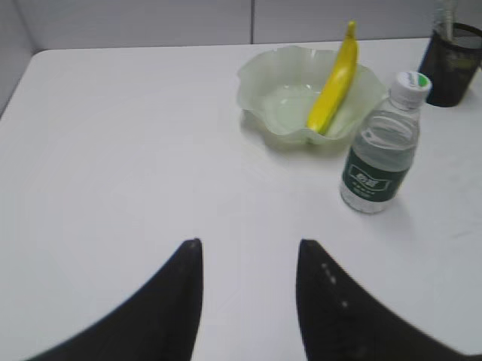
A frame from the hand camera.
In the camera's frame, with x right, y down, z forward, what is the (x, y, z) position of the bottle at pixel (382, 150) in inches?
(5.5, -0.6, 14.6)
